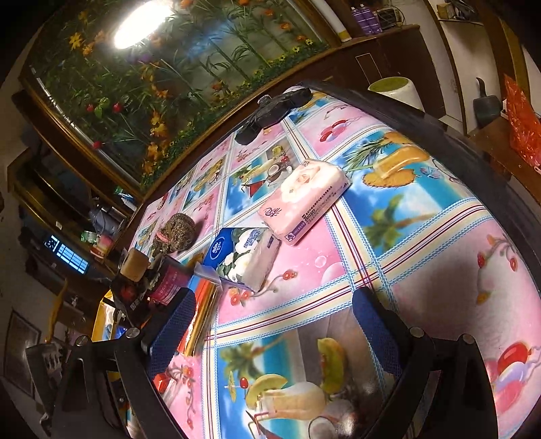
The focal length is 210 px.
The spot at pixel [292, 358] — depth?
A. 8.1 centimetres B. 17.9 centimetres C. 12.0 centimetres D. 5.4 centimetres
C
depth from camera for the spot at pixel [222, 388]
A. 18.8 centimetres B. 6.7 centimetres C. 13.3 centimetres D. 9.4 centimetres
C
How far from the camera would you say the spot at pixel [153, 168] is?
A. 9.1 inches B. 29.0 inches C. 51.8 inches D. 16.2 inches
C
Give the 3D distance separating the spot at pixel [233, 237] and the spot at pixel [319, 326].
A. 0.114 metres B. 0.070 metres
A
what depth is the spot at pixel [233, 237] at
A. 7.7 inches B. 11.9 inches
A
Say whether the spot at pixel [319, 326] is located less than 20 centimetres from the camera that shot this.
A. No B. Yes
B
